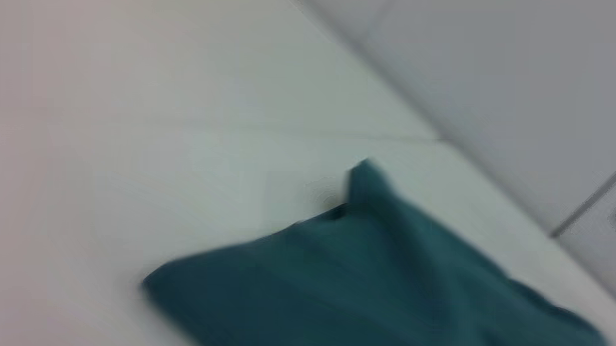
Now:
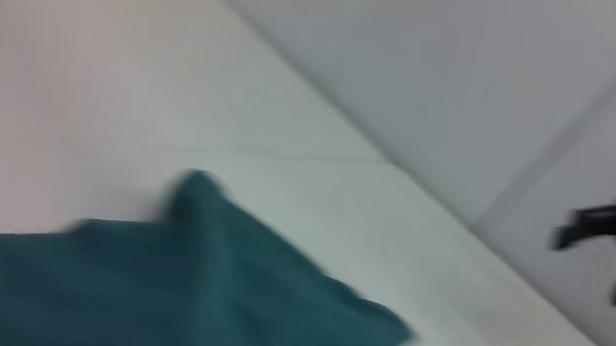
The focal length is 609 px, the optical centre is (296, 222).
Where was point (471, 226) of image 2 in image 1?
[551, 228]
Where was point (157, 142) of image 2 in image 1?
[149, 109]
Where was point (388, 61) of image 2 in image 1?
[460, 15]
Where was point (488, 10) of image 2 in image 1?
out of view
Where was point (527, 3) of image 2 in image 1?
out of view
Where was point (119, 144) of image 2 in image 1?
[89, 110]
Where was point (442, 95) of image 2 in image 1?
[527, 61]
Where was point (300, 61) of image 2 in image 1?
[351, 12]
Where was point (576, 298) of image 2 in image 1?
out of view
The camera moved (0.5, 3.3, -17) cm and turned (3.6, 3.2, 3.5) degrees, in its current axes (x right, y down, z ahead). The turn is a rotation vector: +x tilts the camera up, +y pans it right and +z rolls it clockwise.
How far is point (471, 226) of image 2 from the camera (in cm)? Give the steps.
Same point in image 1: (551, 228)
Lens distortion: small
Corrected for the turn = (551, 228) rotated by (-3.6, -3.2, -3.5) degrees = (513, 252)
Parallax in x = 513 - 471 = 42 px
Pixels from centre = 513 - 296 = 217 px
Depth = (focal length · move right - pixels from centre · move ahead) / parallax = (609 · 0.5 - 217 · (-17)) / 42 = (304.5 - (-3689)) / 42 = 3993.5 / 42 = 95.1 cm
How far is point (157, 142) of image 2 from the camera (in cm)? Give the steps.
Same point in image 1: (149, 109)
Lens distortion: small
Corrected for the turn = (149, 109) rotated by (-3.6, -3.2, -3.5) degrees = (108, 157)
Parallax in x = 108 - 157 = -49 px
Pixels from centre = 108 - 296 = -188 px
Depth = (focal length · move right - pixels from centre · move ahead) / parallax = (609 · 0.5 - (-188) · (-17)) / (-49) = (304.5 - 3196) / (-49) = -2891.5 / (-49) = 59.0 cm
